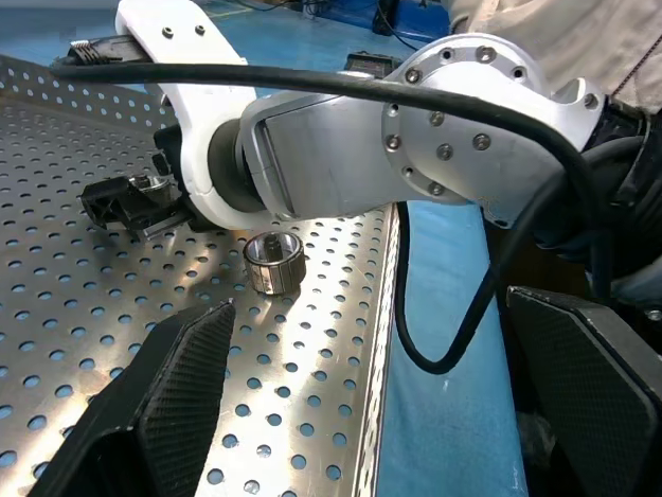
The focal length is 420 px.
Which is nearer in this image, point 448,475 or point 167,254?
point 448,475

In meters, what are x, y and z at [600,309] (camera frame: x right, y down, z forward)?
(0.051, 0.012, 0.079)

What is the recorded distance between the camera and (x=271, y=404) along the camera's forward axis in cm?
18.4

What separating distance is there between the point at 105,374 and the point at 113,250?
85 millimetres

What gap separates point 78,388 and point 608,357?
18.9 centimetres

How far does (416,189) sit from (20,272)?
0.674 feet

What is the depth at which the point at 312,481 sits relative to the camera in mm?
162

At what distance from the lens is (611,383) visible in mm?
67

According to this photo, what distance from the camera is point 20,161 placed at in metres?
0.296

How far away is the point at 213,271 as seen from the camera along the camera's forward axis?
0.243 meters

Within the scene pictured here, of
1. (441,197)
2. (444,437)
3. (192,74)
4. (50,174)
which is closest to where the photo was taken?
(192,74)

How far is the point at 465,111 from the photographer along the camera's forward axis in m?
0.115

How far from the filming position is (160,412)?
65 mm

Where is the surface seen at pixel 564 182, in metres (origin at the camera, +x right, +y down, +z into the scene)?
(0.074, -0.021, 0.132)

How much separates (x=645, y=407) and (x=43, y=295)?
242mm

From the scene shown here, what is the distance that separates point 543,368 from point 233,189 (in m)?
0.152

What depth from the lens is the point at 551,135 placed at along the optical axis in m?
0.118

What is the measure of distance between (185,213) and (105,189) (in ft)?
0.150

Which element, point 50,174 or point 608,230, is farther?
point 50,174

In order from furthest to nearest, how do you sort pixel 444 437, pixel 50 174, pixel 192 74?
pixel 50 174 > pixel 444 437 > pixel 192 74

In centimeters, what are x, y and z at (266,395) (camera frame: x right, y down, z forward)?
(-2.9, 6.6, 18.6)

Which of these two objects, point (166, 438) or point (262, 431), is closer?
point (166, 438)

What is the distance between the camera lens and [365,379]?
20.5cm
